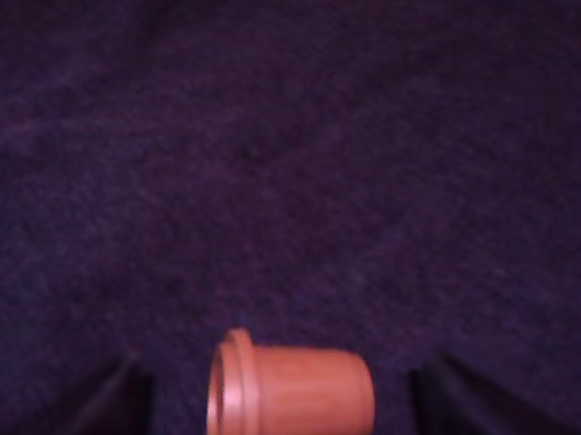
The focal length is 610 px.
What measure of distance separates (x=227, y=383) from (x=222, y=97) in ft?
0.423

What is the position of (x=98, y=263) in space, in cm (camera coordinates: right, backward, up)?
(-5.4, -16.8, -1.3)

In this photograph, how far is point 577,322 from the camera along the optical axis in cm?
15.8

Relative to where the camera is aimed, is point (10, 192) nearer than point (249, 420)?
No

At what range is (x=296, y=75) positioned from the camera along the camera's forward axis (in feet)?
0.763

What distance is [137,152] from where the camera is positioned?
19.9 centimetres

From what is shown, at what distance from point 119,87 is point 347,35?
0.095 metres

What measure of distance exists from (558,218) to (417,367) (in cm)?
6.8

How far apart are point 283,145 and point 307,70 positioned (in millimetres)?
45

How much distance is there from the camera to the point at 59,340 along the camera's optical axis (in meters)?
0.152

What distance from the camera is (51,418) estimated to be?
0.312ft

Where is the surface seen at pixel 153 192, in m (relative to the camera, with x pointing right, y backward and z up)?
(-0.042, -0.187, 0.008)

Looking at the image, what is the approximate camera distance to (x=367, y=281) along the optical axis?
16.7cm

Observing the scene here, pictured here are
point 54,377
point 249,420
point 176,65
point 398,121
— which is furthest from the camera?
point 176,65

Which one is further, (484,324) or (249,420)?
(484,324)

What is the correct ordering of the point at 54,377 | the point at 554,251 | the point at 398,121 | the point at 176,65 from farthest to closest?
the point at 176,65 > the point at 398,121 > the point at 554,251 > the point at 54,377

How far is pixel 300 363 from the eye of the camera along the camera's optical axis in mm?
129

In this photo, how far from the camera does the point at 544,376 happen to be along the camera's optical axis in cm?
14.8

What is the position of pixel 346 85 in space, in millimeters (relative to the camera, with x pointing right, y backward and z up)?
(21, -228, 49)

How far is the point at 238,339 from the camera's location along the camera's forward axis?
0.128m

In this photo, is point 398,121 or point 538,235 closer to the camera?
point 538,235

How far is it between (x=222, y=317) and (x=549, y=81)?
0.151 metres

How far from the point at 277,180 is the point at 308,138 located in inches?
0.91
